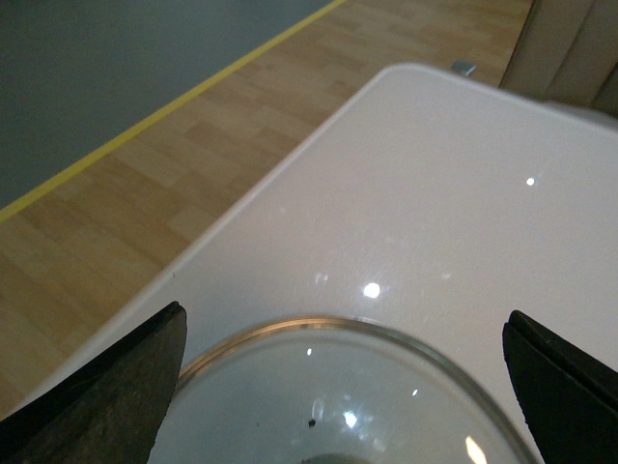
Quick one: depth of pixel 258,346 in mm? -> approximately 249mm
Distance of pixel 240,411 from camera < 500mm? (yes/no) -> yes
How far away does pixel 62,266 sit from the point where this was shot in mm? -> approximately 1106mm
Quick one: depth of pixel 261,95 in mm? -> approximately 1786mm
